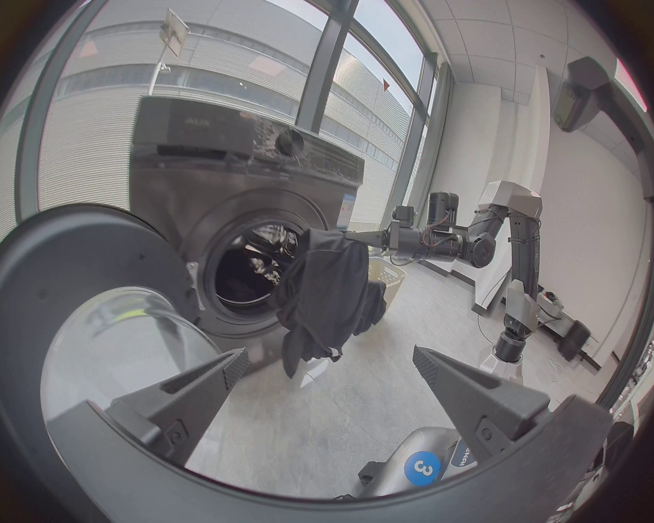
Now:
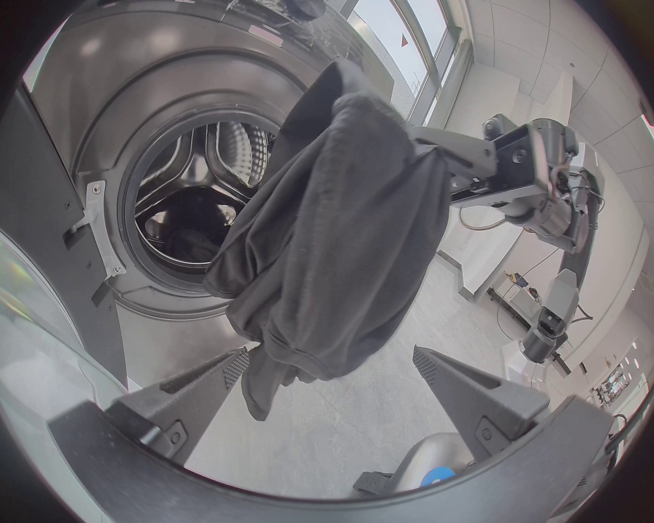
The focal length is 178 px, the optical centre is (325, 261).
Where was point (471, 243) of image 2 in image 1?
hidden
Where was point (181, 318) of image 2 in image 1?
[233, 338]
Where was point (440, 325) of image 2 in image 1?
[449, 342]
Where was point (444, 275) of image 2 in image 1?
[456, 294]
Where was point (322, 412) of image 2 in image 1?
[335, 415]
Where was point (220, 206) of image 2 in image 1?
[252, 260]
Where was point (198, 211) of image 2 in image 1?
[237, 264]
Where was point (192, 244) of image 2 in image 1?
[236, 290]
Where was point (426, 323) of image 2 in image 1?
[434, 341]
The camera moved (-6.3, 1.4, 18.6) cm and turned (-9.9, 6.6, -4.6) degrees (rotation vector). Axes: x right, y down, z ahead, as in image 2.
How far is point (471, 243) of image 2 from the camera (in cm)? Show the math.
In image 1: hidden, so can't triangulate
Depth by eye ≈ 200.2 cm
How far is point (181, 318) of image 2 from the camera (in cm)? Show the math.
In image 1: (233, 338)
Lens distortion: too large to triangulate
Depth by eye ≈ 27.2 cm
